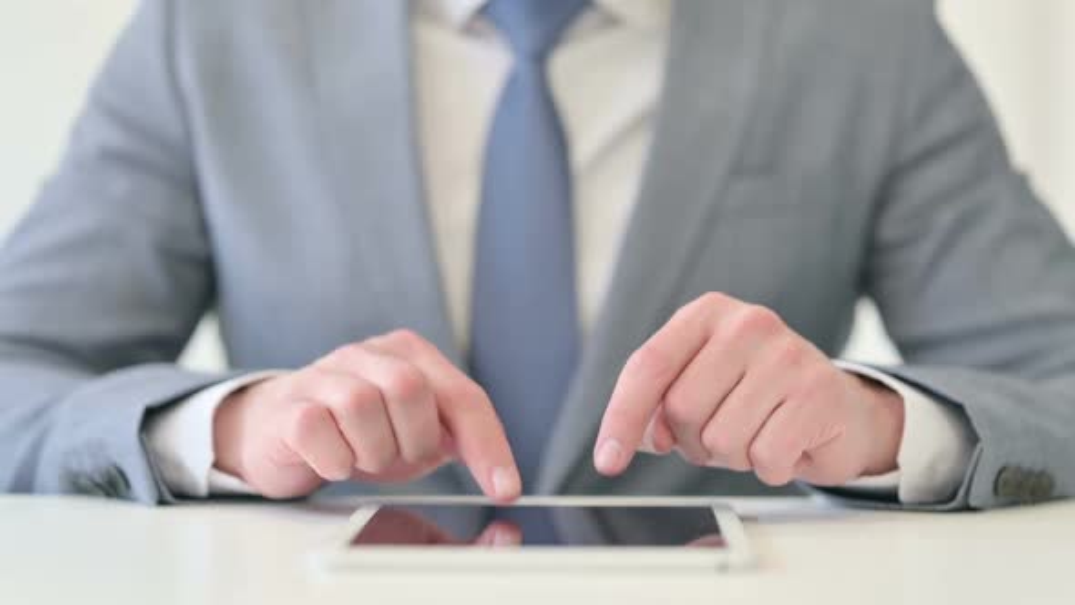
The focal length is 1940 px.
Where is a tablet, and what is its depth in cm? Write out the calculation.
Location: (540, 534)
Endpoints: (317, 553), (744, 534)
Apparent span = √((744 − 317)² + (553 − 534)²) = 427 px
Real span ≈ 18.9 cm
Depth = focal length × real span / apparent span = 1940 × 18.9 / 427 = 85.9 cm
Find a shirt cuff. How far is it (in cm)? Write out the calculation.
Location: (921, 447)
Endpoints: (891, 376), (941, 502)
Apparent span = √((941 − 891)² + (502 − 376)²) = 136 px
Real span ≈ 7.3 cm
Depth = focal length × real span / apparent span = 1940 × 7.3 / 136 = 104.1 cm
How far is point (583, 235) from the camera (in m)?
1.40
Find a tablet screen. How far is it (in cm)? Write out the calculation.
Location: (540, 527)
Endpoints: (365, 527), (718, 527)
Apparent span = 718 − 365 = 353 px
Real span ≈ 16.1 cm
Depth = focal length × real span / apparent span = 1940 × 16.1 / 353 = 88.5 cm
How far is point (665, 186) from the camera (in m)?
1.37
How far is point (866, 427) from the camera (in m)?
1.03
